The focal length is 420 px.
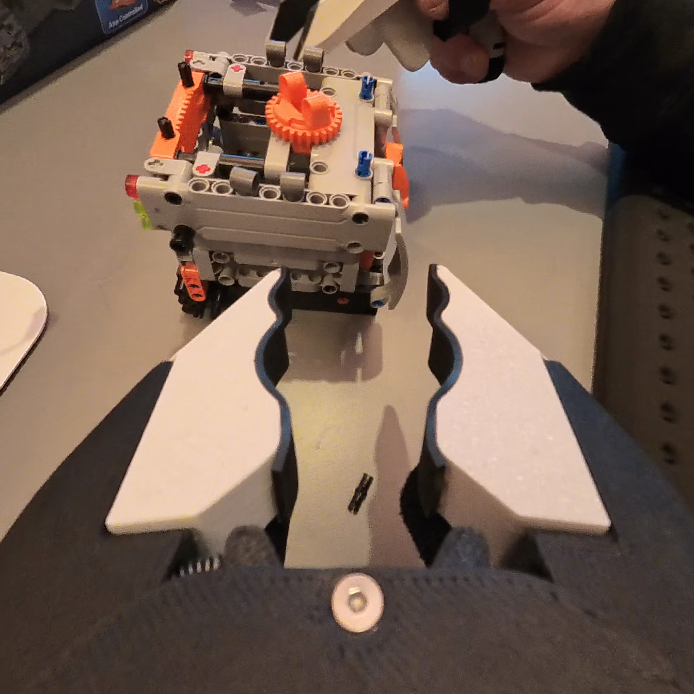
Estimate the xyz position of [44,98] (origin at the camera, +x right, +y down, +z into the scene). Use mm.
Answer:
(-210, -176, 284)

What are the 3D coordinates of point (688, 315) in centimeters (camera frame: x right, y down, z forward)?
(20.1, -2.0, 23.6)

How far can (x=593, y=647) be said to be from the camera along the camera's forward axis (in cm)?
4.8

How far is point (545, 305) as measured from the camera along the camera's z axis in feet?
0.831

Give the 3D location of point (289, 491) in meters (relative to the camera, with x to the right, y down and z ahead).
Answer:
(-0.010, 0.026, 0.080)

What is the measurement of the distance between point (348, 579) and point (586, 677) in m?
0.027

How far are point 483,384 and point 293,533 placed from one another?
0.133 m

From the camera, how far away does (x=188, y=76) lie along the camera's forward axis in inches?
6.24

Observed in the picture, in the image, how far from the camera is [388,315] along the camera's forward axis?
0.783ft

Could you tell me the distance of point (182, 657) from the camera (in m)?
0.049

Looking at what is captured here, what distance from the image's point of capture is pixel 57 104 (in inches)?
11.16

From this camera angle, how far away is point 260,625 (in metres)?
0.051

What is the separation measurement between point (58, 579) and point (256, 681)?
0.032 meters

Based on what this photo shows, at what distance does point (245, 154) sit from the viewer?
0.184 metres

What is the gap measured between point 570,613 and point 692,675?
14 millimetres

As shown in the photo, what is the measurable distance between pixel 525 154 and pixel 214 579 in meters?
0.360

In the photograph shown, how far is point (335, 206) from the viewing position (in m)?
0.140
